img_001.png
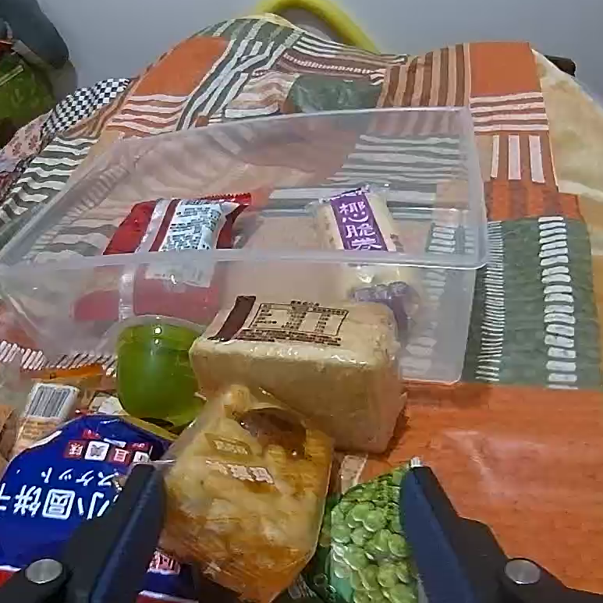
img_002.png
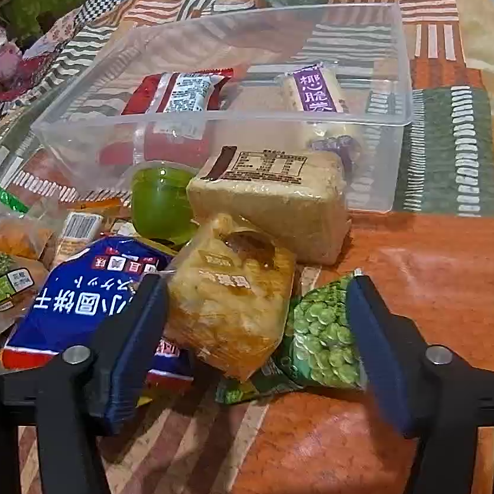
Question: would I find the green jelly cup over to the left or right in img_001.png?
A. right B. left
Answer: B.

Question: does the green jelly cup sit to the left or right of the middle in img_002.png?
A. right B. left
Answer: B.

